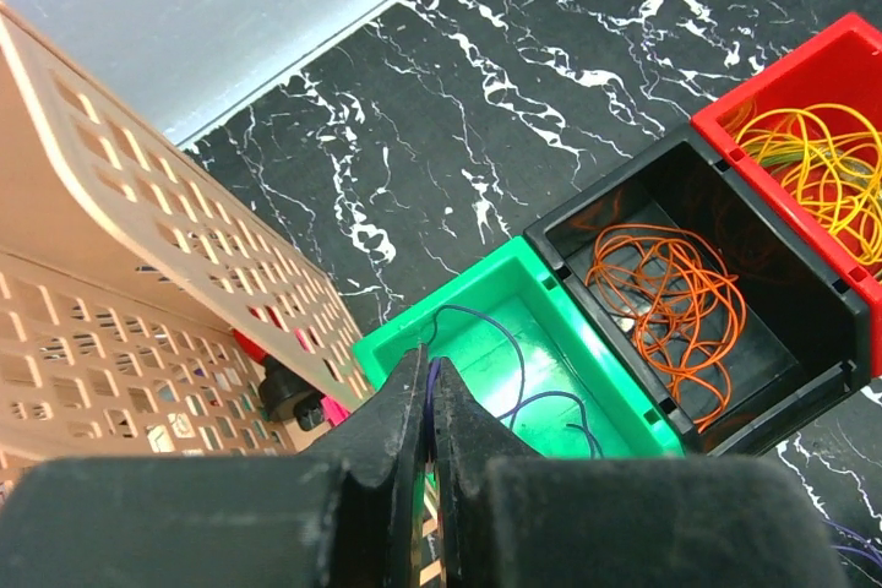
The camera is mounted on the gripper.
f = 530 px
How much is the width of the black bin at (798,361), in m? 0.118 m
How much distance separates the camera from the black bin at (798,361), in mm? 337 mm
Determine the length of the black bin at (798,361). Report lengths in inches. 7.2 in
